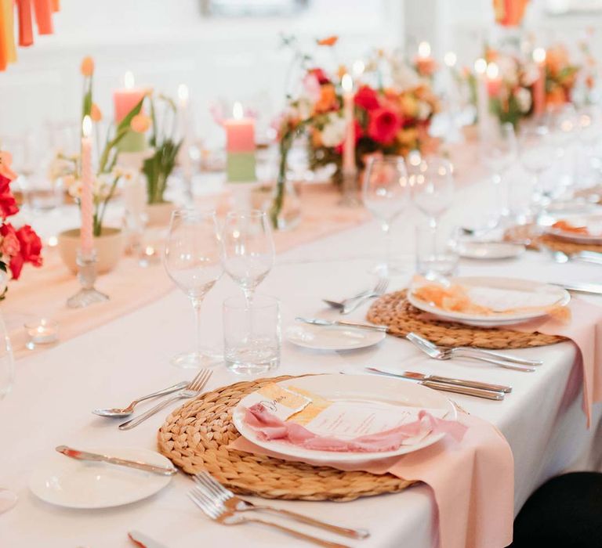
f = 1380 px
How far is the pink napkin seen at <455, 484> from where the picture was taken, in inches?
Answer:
58.5 inches
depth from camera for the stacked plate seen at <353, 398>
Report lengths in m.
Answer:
1.663 meters
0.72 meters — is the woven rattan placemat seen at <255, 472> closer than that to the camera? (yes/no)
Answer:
no
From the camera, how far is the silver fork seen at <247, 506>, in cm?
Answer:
143.0 centimeters
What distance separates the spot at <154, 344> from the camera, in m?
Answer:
1.996 meters
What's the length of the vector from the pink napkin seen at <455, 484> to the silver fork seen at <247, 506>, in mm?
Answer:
228 millimeters
